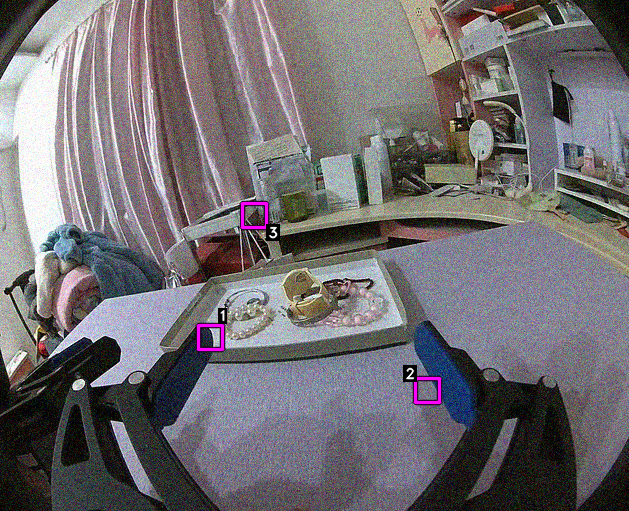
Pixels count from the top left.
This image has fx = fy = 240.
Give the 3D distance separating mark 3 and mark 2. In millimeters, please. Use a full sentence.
The direct distance between mark 3 and mark 2 works out to 683mm.
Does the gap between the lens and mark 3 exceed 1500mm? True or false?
false
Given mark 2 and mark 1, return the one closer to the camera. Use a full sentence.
Mark 2 and mark 1 differ in depth, and the closer of them is mark 1.
